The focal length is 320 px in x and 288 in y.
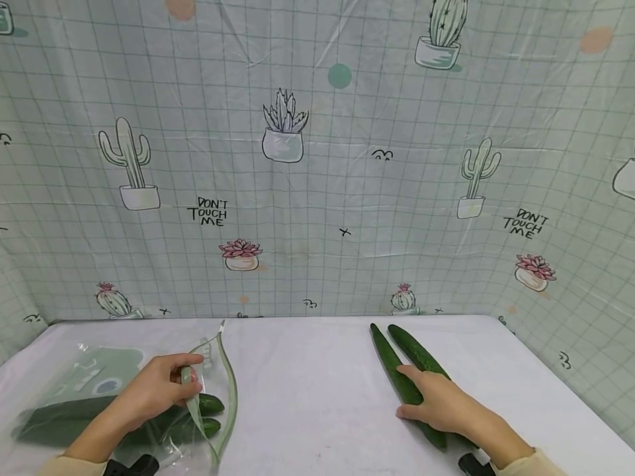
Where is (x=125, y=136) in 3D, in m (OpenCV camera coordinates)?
(-0.298, -0.175, 0.487)

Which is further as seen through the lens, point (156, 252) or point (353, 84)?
point (156, 252)

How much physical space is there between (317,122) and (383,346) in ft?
1.58

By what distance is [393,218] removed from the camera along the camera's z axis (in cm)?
63.9

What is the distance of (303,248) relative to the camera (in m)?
0.65

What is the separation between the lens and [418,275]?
0.71 meters

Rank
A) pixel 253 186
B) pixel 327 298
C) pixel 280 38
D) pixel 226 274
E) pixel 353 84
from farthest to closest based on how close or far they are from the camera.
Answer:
pixel 327 298
pixel 226 274
pixel 253 186
pixel 353 84
pixel 280 38

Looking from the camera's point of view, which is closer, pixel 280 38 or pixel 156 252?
pixel 280 38

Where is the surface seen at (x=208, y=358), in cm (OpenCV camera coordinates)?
(-18.8, 23.2, 54.8)

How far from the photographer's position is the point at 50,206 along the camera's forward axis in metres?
0.52

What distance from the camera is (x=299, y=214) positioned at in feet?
2.00

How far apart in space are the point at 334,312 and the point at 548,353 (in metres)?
0.43

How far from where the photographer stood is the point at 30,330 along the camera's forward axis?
23.10 inches

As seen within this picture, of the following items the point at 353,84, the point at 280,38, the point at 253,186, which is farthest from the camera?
the point at 253,186

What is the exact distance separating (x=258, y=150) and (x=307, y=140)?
84mm

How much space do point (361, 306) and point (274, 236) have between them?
0.917ft

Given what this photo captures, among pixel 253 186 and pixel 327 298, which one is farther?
pixel 327 298

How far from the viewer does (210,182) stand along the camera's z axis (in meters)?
0.55

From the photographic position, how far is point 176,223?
22.67 inches

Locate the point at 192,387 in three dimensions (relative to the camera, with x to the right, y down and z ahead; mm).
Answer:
(-172, 230, 438)

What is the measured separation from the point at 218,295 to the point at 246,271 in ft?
0.29

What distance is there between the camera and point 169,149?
19.94 inches

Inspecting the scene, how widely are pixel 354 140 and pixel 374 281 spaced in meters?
0.33
